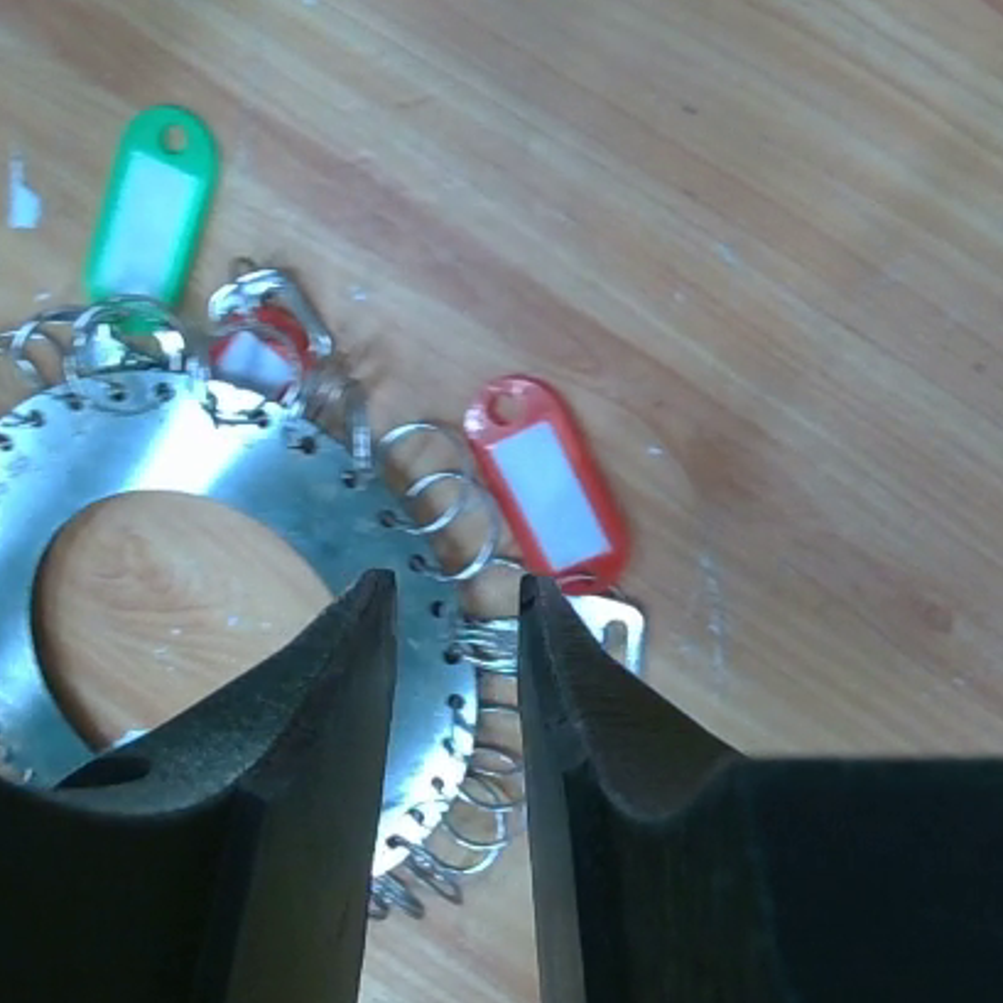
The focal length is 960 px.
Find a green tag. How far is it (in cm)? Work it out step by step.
Pixel: (167, 158)
Edge pixels: (129, 293), (184, 110)
Size in the image = √((184 - 129)² + (293 - 110)²) = 191 px
Physical size ≈ 4.1 cm
Depth = focal length × physical size / size in the image = 960 × 4.1 / 191 = 20.6 cm
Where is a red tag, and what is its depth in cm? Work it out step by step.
Pixel: (538, 467)
Edge pixels: (497, 381), (599, 590)
Size in the image = √((599 - 497)² + (590 - 381)²) = 233 px
Physical size ≈ 4.9 cm
Depth = focal length × physical size / size in the image = 960 × 4.9 / 233 = 20.2 cm
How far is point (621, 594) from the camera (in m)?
0.202
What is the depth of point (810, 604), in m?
0.193
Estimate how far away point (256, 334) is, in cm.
20.4
